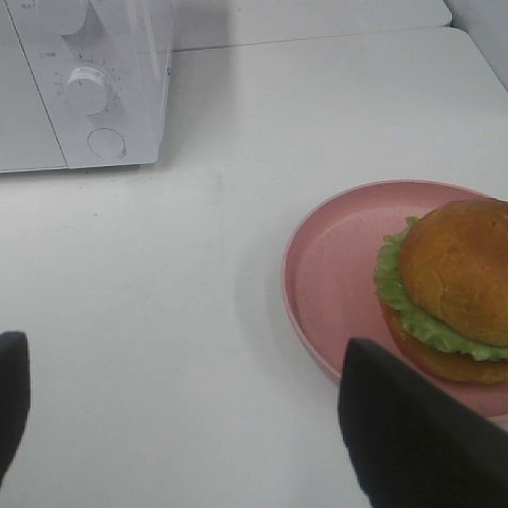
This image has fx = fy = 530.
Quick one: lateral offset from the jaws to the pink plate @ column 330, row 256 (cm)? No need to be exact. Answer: 12 right
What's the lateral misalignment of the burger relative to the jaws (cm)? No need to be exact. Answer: 15 right
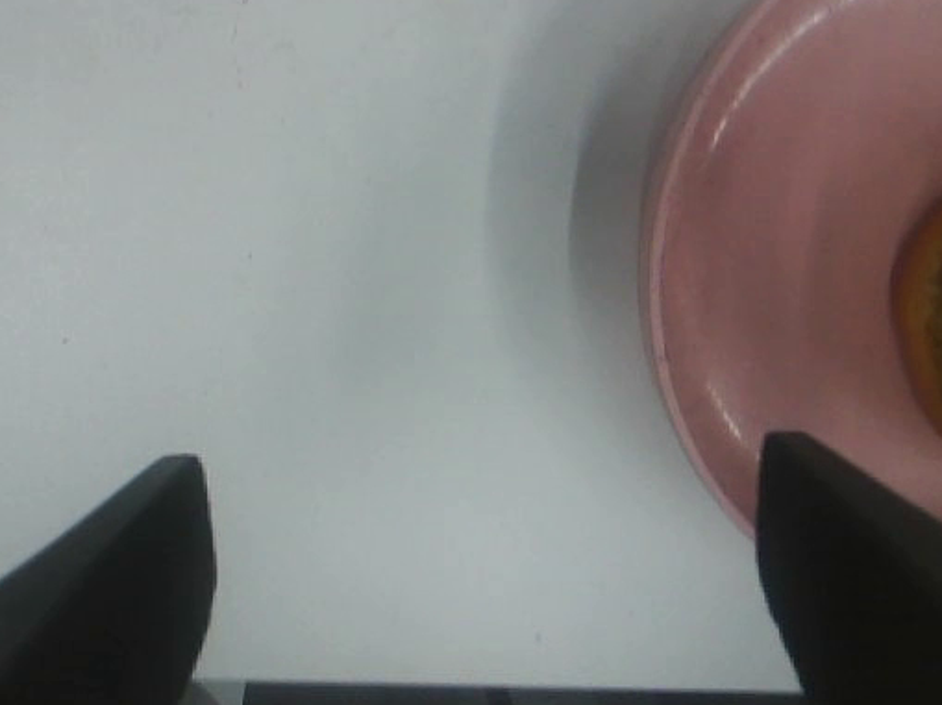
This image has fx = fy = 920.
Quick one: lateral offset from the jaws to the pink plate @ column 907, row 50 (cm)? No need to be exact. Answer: 13 right
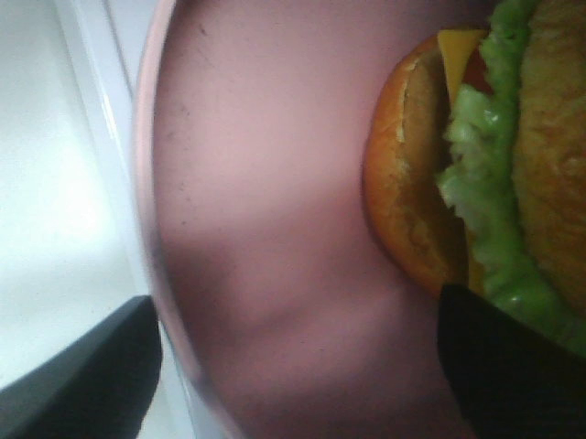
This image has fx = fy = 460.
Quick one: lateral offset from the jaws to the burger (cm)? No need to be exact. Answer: 5 right
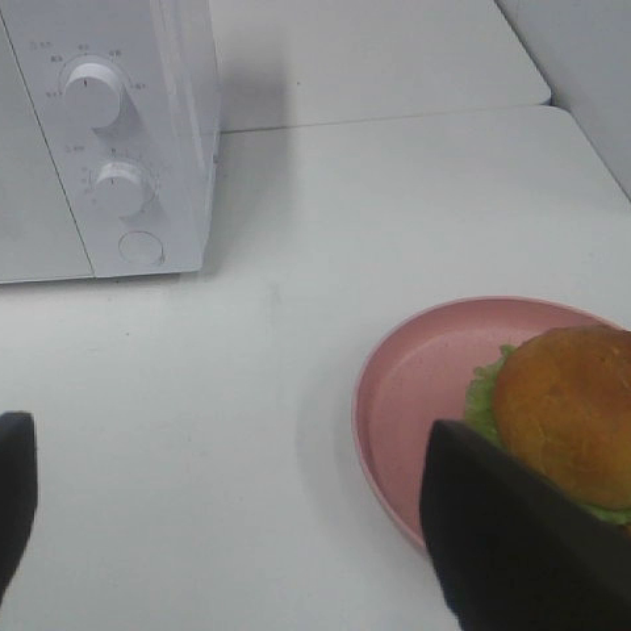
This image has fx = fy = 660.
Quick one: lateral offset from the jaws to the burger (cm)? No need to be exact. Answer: 16 right
